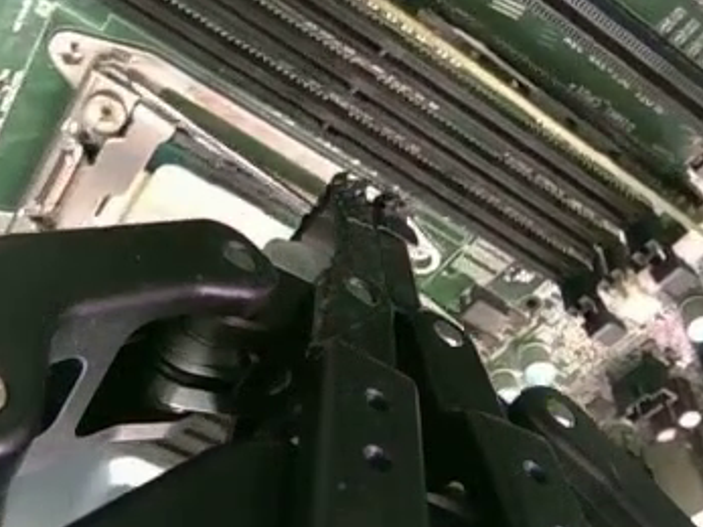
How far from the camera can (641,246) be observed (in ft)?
0.594

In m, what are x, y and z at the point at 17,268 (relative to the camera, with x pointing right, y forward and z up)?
(-0.036, 0.084, -0.001)

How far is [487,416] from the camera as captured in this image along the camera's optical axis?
102 mm

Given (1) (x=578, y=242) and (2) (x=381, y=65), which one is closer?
(2) (x=381, y=65)

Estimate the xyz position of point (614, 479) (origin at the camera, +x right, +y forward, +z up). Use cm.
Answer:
(3.5, 10.9, -2.9)

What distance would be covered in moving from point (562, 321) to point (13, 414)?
166 mm

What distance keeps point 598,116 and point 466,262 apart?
0.153 ft

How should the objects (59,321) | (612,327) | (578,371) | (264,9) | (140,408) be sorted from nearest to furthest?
(59,321), (140,408), (264,9), (612,327), (578,371)

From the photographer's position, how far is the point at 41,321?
3.13 inches

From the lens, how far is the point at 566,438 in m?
0.113

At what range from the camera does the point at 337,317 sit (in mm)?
111

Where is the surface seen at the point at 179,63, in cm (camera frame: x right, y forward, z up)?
(-3.7, 17.0, 4.2)

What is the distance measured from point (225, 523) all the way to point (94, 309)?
0.028m

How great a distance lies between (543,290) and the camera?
0.205 m

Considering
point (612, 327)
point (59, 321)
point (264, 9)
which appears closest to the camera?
point (59, 321)

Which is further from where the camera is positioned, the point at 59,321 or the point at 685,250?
the point at 685,250

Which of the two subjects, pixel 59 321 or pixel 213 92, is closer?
pixel 59 321

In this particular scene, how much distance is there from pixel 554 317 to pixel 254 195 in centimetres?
8.4

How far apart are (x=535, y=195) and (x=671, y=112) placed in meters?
0.033

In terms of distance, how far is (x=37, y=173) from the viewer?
184 millimetres

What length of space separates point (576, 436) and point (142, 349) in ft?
0.202

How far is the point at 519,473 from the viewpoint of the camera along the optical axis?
91mm

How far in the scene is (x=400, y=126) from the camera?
6.86 inches
